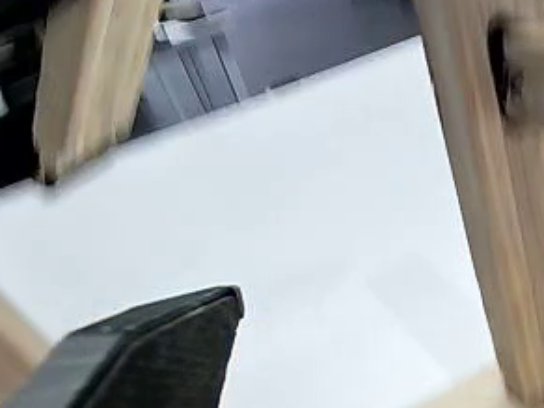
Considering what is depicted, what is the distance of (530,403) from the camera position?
7.96 inches

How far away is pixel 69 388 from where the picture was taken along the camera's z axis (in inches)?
2.60

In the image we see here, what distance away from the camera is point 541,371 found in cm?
19.7

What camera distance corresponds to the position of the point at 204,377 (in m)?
0.089

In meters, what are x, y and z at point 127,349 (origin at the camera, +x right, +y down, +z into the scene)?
(-0.017, 0.018, 0.073)

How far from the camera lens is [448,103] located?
6.41 inches

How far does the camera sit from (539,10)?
15.1cm

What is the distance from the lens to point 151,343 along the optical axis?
0.076 m

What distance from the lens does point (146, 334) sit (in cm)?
7.7

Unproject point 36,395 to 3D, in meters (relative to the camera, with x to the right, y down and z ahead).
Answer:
(-0.025, 0.021, 0.067)

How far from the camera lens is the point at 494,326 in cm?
19.8
